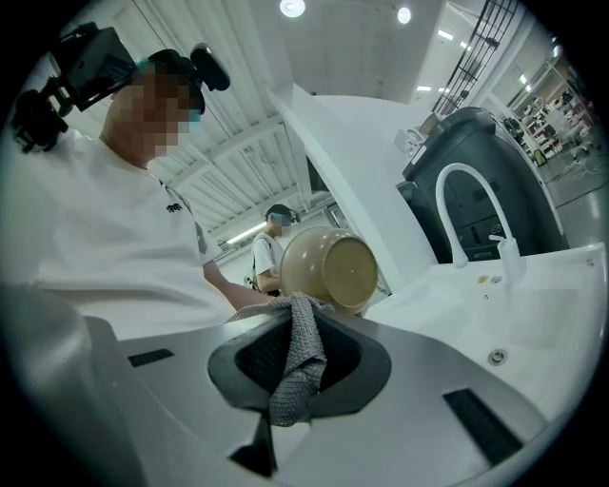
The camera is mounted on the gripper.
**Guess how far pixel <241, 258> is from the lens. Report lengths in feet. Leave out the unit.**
10.9

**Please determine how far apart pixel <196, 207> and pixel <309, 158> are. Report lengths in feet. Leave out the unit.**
7.0

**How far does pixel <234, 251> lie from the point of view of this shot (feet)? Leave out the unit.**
11.1

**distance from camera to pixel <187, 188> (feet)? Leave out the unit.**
5.7

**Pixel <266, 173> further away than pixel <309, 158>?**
yes

